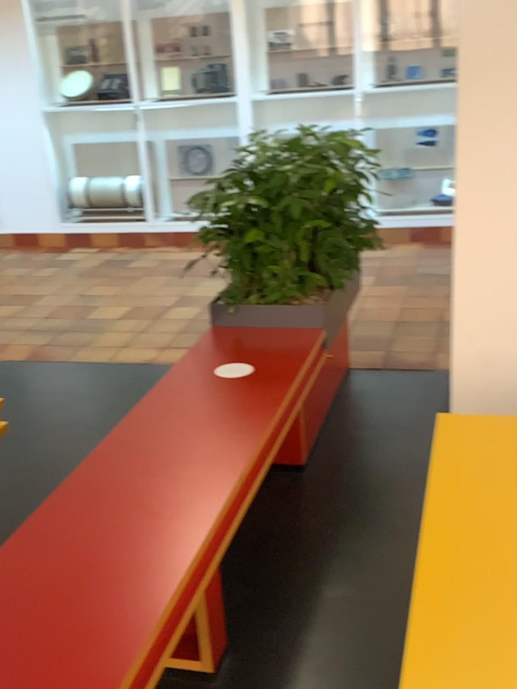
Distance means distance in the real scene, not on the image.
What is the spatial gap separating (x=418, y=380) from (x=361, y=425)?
531 mm

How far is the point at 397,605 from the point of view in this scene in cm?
249

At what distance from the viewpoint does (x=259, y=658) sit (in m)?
2.33

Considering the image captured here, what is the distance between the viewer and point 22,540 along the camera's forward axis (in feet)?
7.03

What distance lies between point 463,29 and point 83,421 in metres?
2.25

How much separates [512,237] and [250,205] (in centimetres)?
105

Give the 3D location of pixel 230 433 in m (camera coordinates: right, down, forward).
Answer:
(-0.09, 0.28, 2.65)

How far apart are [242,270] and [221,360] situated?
0.54 m

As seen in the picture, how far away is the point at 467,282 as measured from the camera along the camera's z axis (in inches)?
136

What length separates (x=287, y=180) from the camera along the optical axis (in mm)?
3519

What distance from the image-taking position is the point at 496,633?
1684 mm

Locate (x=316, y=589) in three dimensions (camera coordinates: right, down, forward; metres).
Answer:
(0.18, 0.74, 2.60)

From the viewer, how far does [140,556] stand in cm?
205

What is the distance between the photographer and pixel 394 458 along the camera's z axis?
3.33 meters

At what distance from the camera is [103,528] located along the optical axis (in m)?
2.17

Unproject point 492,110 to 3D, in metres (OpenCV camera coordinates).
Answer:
(0.86, -0.86, 3.21)
